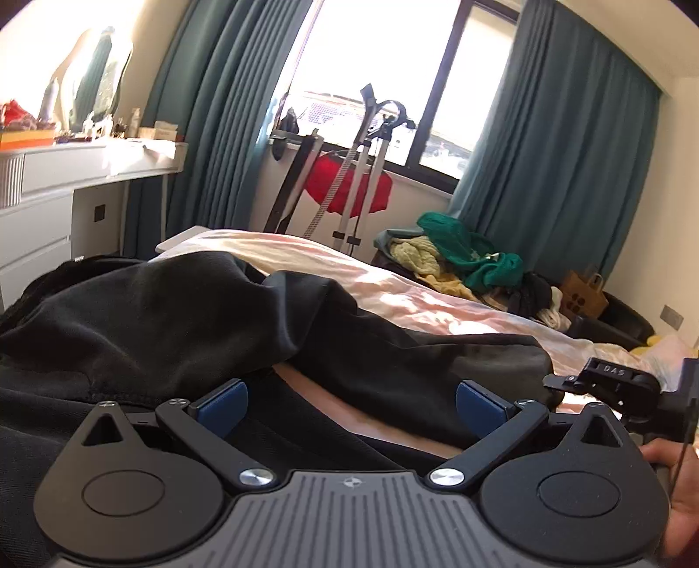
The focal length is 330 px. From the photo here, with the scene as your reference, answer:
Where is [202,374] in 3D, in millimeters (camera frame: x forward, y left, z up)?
(223, 113, -52)

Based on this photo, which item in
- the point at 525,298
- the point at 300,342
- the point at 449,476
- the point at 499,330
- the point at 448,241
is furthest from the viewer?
the point at 448,241

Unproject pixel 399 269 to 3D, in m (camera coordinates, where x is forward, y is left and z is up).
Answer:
(1.466, -0.216, 0.157)

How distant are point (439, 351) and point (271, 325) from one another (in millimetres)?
227

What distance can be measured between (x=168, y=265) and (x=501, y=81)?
186.5 cm

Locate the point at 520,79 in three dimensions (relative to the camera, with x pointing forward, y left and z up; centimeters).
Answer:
(129.9, -93.1, 124.1)

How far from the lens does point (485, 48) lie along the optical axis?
1.415 meters

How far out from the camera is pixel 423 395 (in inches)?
13.56

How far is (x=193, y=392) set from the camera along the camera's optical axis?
20.9 cm

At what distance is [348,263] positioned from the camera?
0.646m

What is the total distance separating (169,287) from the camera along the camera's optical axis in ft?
0.832

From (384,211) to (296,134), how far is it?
2.322ft

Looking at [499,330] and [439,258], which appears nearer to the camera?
[499,330]

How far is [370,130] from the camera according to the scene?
113.3cm

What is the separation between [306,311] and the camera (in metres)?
0.327

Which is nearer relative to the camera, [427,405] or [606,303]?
[427,405]

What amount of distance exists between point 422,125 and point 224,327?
6.033 feet

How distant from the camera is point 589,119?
135.1 centimetres

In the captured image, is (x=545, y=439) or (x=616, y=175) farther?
(x=616, y=175)

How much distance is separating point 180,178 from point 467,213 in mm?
1615

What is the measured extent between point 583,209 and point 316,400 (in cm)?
207.6

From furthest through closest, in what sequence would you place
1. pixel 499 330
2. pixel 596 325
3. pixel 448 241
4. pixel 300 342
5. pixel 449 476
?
pixel 448 241
pixel 596 325
pixel 499 330
pixel 300 342
pixel 449 476

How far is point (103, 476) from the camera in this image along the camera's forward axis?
4.8 cm
